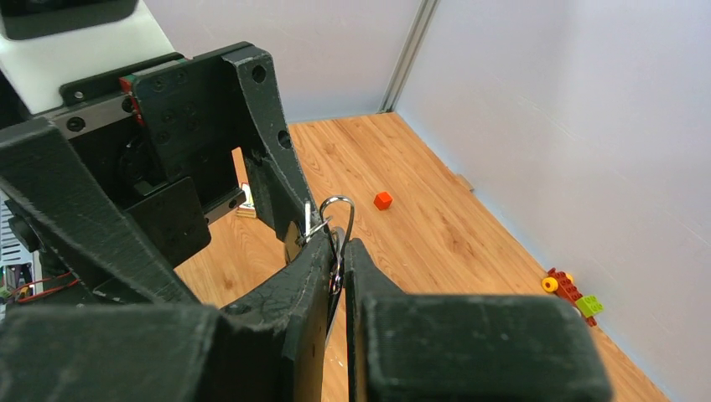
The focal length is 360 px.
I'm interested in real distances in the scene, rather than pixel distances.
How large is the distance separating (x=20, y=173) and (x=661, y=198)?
0.759m

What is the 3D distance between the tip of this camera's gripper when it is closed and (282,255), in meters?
0.462

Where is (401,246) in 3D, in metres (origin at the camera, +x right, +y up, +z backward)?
(0.093, -0.090, -0.681)

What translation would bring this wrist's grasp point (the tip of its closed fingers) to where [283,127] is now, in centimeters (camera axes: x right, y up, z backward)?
(-2.7, 5.3, -2.6)

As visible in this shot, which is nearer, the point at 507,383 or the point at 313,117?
the point at 507,383

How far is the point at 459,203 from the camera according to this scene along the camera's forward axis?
819mm

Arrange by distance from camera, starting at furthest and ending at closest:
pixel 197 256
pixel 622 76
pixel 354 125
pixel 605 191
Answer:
1. pixel 354 125
2. pixel 605 191
3. pixel 622 76
4. pixel 197 256

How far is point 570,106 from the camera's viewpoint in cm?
65.7

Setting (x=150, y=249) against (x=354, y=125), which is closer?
(x=150, y=249)

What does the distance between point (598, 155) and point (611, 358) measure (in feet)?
1.197

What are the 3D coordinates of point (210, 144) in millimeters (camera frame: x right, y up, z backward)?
(-69, 27, -175)

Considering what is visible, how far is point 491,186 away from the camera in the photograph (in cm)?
82.9

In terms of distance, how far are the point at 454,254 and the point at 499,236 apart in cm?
14.1

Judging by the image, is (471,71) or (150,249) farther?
(471,71)

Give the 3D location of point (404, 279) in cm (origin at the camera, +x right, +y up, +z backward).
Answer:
(9.2, -14.0, -62.9)

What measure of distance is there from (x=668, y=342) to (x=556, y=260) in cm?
21.1

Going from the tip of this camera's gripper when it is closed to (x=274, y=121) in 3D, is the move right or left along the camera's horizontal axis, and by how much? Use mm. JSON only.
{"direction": "left", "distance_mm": 31}

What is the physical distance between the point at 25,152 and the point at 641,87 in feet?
2.438

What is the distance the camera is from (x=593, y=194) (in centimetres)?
65.4

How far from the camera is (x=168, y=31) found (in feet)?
2.058

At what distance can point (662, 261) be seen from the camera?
0.587 meters

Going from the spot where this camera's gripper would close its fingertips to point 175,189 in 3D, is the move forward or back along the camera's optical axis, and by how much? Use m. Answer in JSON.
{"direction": "forward", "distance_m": 0.022}

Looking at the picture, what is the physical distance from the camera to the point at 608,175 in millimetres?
628

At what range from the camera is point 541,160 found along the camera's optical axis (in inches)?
28.38

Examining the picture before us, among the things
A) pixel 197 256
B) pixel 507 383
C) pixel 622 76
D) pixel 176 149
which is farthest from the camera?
pixel 622 76

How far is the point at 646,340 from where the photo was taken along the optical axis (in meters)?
0.630

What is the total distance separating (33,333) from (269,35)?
0.786 metres
